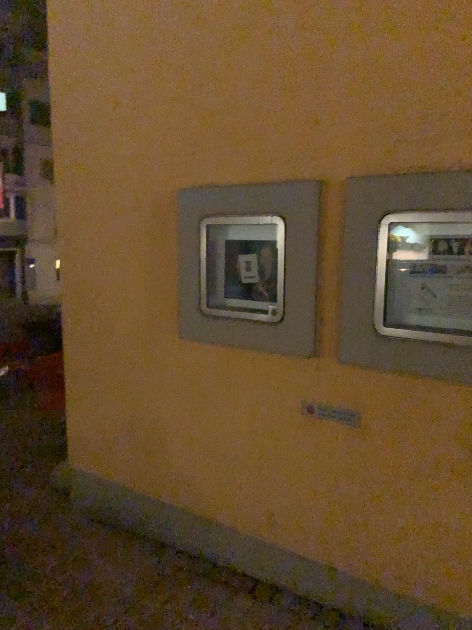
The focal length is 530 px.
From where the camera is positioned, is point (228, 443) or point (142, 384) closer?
point (228, 443)

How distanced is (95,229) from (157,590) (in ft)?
5.89

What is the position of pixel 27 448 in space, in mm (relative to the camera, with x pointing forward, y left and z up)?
(4555, 1793, -1204)

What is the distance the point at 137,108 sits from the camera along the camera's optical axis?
255 centimetres

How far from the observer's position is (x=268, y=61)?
212 cm

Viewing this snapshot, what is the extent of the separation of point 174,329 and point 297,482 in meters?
0.90

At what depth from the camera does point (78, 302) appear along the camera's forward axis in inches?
116

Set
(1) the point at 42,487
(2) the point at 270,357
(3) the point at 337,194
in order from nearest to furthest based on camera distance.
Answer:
(3) the point at 337,194 < (2) the point at 270,357 < (1) the point at 42,487

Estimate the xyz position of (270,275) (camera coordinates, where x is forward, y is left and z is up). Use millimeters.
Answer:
(2271, -152, 139)

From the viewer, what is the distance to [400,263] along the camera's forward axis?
1930 millimetres

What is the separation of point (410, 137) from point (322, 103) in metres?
0.38

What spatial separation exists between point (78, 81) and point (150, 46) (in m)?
0.52

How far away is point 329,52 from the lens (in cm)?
197

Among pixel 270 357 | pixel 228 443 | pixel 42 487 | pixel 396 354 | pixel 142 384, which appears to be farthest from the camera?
pixel 42 487

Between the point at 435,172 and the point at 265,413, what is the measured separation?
1.19m

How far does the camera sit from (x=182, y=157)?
2426mm

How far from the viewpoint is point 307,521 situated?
2.25 m

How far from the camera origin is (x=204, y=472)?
2561mm

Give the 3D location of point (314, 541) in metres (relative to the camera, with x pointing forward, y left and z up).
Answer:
(2.25, -0.34, -0.99)

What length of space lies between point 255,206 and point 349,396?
848 mm

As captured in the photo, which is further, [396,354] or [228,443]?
[228,443]

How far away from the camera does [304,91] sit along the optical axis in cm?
204
